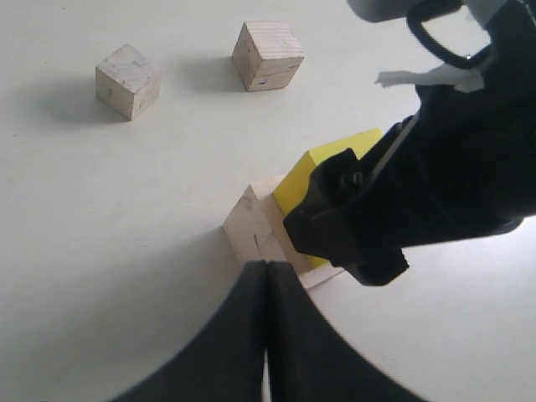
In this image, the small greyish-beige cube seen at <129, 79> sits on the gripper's left.
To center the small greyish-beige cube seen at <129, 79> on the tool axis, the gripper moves 0.115 metres left and 0.031 metres up.
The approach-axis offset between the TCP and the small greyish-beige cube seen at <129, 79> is 0.250 metres.
